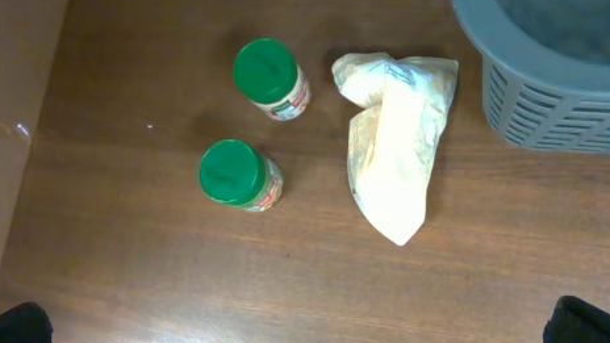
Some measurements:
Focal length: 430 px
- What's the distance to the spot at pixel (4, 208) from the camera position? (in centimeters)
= 60.3
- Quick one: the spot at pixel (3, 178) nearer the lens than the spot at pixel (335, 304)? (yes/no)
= No.
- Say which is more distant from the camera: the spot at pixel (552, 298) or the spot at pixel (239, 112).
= spot at pixel (239, 112)
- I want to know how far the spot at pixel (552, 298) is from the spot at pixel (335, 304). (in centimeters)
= 21.7
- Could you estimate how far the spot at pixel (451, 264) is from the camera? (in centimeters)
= 43.4
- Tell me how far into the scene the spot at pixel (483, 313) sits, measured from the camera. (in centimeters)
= 41.6
